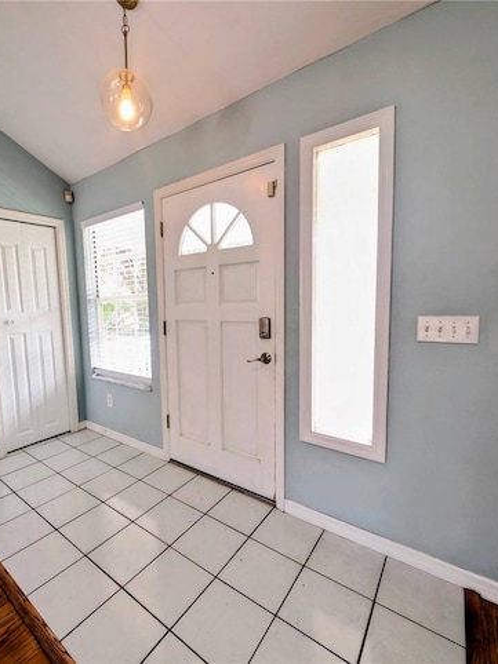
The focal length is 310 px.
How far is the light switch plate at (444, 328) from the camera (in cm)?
134.0
